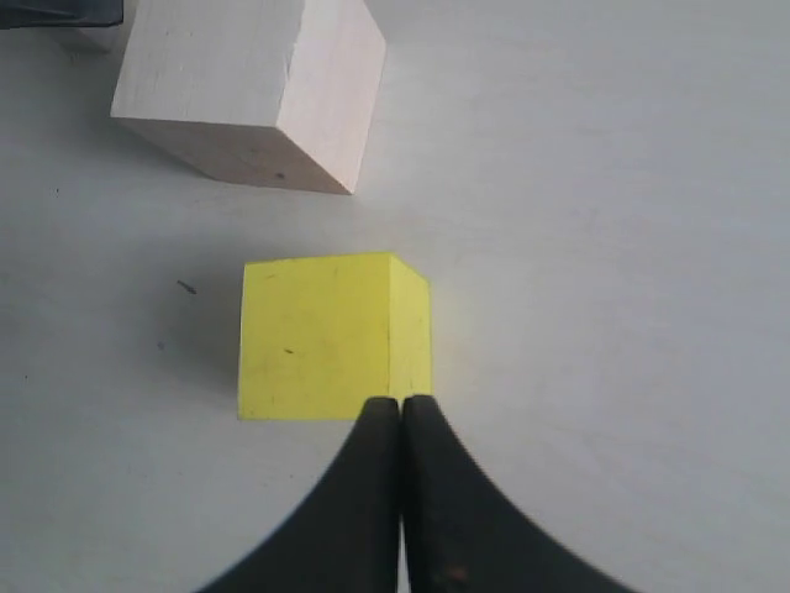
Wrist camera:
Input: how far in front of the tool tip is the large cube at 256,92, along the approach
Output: Roughly 0.136 metres ahead of the tips.
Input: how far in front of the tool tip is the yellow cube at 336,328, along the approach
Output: Roughly 0.099 metres ahead of the tips.
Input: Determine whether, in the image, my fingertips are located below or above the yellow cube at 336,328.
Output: The fingertips appear below the yellow cube at 336,328 in the image.
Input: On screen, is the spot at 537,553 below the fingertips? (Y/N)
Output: Y.
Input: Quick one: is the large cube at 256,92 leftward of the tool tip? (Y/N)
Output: Y
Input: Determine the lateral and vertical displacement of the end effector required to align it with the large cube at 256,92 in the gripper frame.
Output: Go 0.051 metres left and 0.057 metres up.
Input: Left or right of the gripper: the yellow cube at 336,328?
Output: Left!
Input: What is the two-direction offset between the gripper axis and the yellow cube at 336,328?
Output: It's 0.021 metres left and 0.022 metres down.
